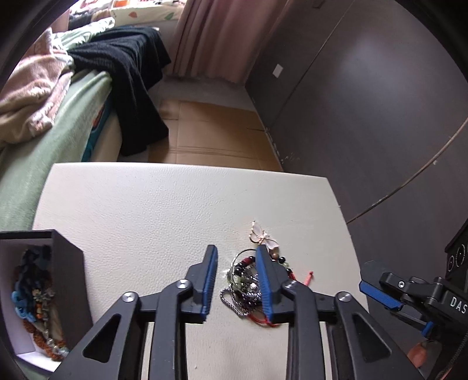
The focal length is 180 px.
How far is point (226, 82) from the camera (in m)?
1.253
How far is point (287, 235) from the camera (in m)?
0.208
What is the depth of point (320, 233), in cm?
22.7
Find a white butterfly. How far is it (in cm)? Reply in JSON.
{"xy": [257, 236], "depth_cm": 18.9}
